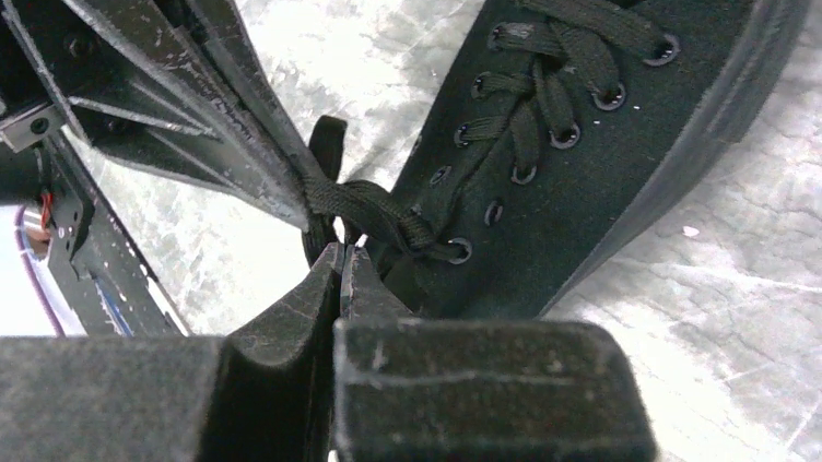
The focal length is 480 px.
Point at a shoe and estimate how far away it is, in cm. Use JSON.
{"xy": [618, 68], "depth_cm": 13.3}
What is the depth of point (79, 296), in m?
0.441
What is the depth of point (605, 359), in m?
0.034
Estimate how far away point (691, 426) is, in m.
0.162
